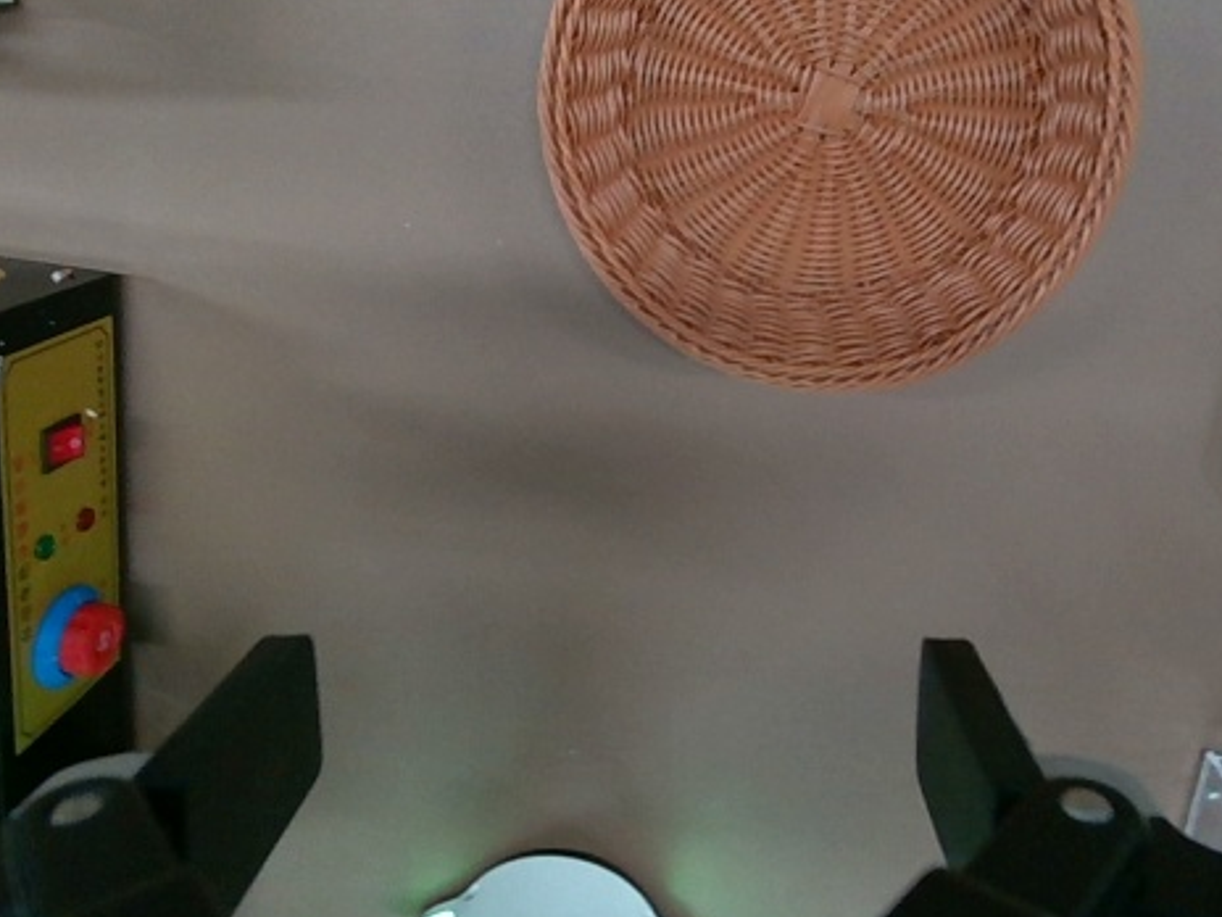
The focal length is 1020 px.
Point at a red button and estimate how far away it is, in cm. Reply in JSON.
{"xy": [96, 631], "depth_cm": 59.6}
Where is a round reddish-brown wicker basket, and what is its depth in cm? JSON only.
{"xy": [844, 48], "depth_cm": 53.4}
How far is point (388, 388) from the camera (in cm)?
61.1
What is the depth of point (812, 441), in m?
0.604
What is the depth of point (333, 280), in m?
0.596
